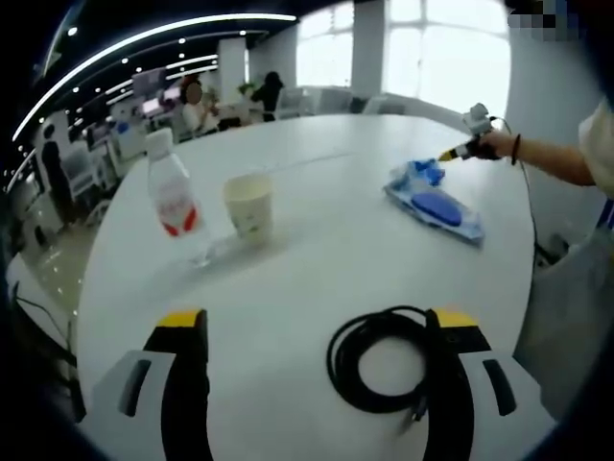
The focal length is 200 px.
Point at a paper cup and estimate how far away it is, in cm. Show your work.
Location: (247, 192)
Endpoints: (227, 209), (271, 209)
Size in pixels = 271 − 227 = 44 px
True size ≈ 5.3 cm
Distance = focal length × true size / size in pixels = 200 × 5.3 / 44 = 24.1 cm
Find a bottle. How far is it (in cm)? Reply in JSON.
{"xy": [171, 192], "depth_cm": 16.7}
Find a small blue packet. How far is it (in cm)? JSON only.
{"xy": [413, 191], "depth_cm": 37.9}
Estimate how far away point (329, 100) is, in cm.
217.2
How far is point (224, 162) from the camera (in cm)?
51.2
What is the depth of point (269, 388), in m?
0.133
